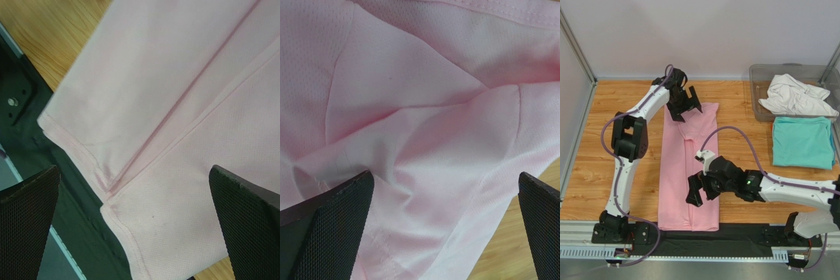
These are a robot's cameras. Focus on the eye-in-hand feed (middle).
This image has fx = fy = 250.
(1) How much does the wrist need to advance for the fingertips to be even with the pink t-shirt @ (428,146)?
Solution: Still 0.8 cm.
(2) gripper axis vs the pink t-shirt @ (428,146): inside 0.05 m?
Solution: yes
